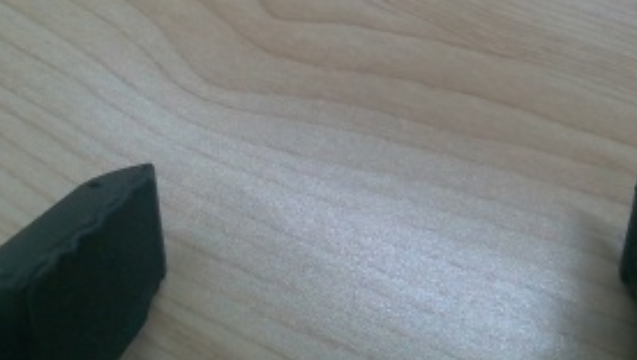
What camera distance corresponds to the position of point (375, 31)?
0.12 meters

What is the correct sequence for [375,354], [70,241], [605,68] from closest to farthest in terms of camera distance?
1. [70,241]
2. [375,354]
3. [605,68]

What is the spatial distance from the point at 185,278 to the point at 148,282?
1.3 cm

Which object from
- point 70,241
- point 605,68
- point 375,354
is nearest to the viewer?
point 70,241

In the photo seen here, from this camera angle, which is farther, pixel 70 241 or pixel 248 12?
pixel 248 12

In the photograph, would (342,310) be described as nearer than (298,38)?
Yes

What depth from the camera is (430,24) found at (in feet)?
0.40

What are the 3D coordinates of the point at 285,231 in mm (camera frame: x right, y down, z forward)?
(-7, 10, 103)

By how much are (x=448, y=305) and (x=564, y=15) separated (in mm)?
81

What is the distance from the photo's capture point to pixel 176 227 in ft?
0.34

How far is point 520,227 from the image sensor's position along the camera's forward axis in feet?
0.33

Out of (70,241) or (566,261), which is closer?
(70,241)

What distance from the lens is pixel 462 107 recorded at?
112 mm

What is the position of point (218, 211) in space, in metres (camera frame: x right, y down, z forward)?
(-0.021, 0.006, 0.106)

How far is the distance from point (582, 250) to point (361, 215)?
0.04 meters

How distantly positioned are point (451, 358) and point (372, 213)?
0.03 metres

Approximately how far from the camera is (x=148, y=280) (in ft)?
0.28

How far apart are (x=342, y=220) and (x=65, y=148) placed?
6.4cm

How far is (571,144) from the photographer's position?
107 millimetres

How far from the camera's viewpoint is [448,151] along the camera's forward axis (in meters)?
0.11

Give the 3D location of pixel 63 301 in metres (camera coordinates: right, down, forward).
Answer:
(-0.031, 0.015, 0.063)

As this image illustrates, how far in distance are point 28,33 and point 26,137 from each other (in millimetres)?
31

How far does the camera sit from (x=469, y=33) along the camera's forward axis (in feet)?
0.40
